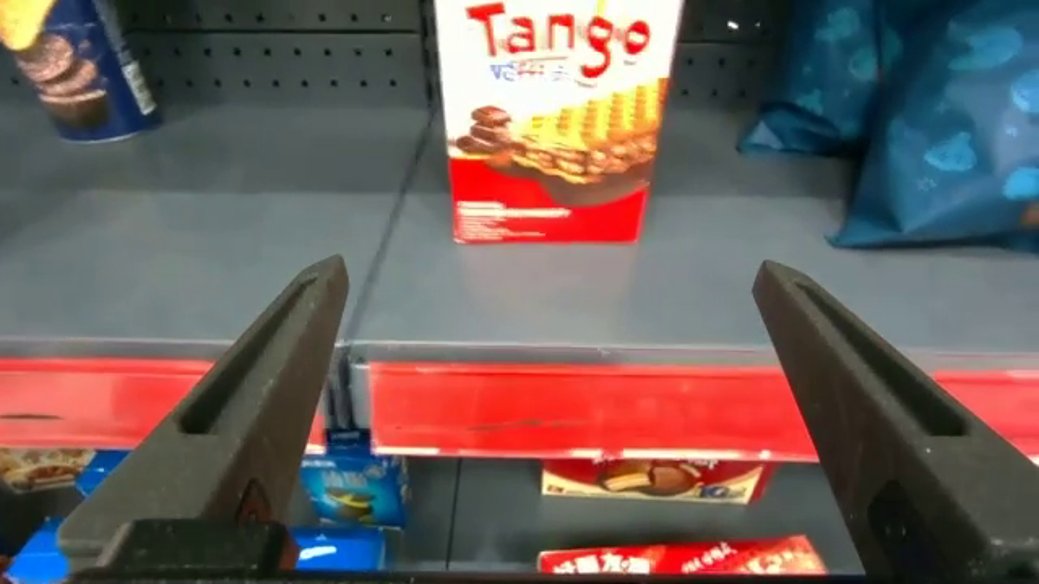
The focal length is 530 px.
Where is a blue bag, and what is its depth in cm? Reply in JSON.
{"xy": [950, 169], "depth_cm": 27.1}
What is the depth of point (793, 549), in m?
0.492
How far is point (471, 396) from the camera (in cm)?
23.4
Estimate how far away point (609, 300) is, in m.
0.264
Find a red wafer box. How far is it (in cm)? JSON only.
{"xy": [755, 557], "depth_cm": 48.3}
